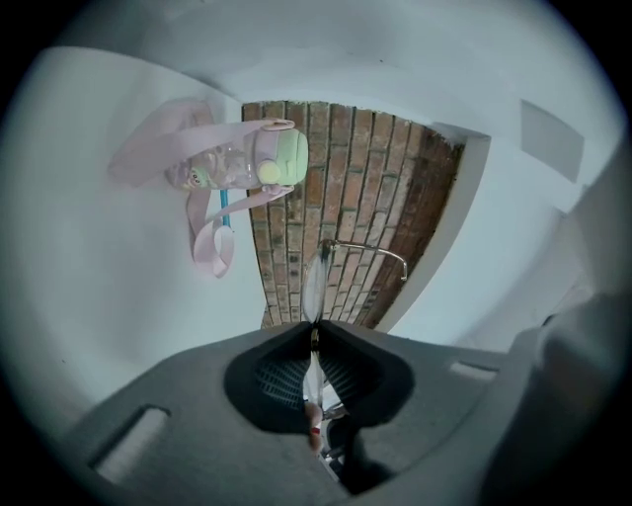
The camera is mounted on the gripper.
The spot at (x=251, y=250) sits fifty centimetres from the camera.
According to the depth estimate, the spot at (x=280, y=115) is thirty-one centimetres from the camera.
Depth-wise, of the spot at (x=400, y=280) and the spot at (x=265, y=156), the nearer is the spot at (x=265, y=156).
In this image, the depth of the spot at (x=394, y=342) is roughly six centimetres.
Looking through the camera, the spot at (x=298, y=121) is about thirty-two centimetres away.
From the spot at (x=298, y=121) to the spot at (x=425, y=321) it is one hundred eight centimetres.
